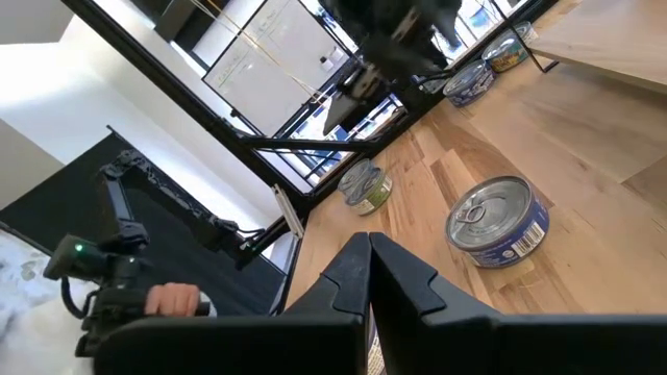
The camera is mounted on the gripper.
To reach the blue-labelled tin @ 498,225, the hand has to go right.
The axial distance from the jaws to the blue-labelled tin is 16 centimeters.
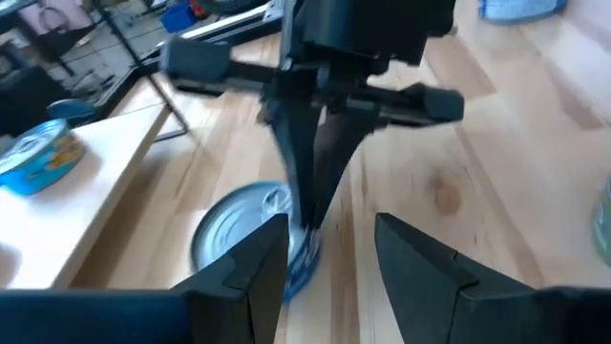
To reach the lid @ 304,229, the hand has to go left.
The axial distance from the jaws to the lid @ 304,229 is 8 centimeters.
